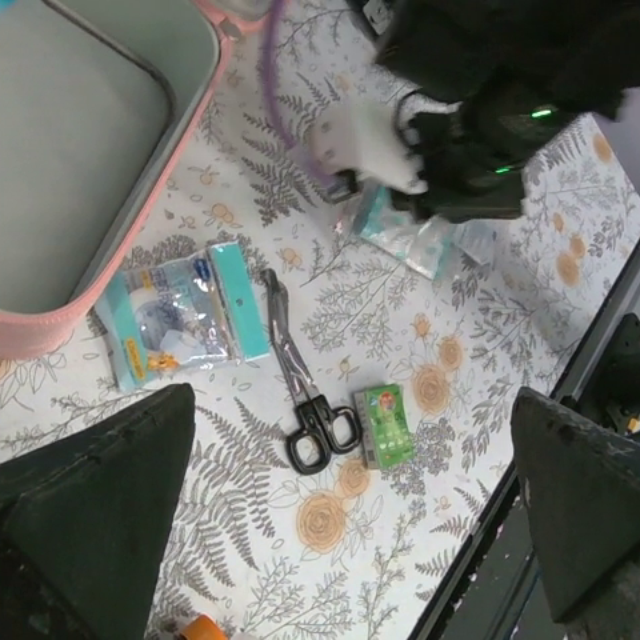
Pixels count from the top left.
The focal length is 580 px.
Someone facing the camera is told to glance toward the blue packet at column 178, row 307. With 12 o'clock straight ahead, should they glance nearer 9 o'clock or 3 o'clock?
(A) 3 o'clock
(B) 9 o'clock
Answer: A
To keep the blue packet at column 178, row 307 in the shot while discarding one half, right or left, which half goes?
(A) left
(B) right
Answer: B
